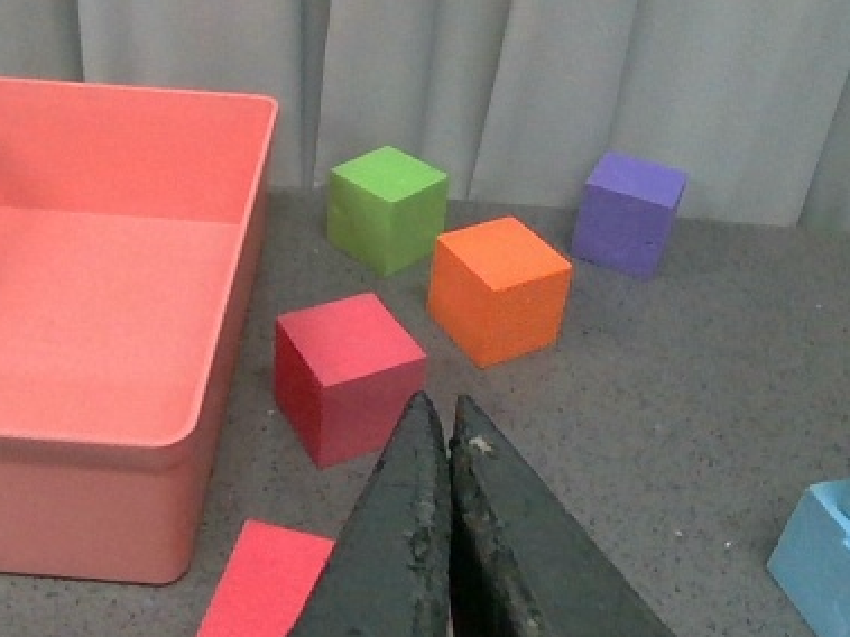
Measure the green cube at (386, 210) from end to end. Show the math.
Physical size: about 8.4 cm
Edge pixels: (328, 206), (444, 215)
Size in the image = sqrt((444 - 328)^2 + (215 - 206)^2) = 116 px
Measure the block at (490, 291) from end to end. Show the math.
Physical size: about 9.4 cm
Edge pixels: (432, 311), (570, 265)
Size in the image = sqrt((570 - 432)^2 + (311 - 265)^2) = 145 px
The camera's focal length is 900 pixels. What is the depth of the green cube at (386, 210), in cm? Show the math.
Distance = focal length * physical size / size in the image = 900 * 8.4 / 116 = 65.2 cm
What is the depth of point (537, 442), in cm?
50.2
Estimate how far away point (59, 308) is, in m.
0.572
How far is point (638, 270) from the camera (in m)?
0.645
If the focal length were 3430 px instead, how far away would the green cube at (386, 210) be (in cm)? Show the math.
Distance = focal length * physical size / size in the image = 3430 * 8.4 / 116 = 248.4 cm
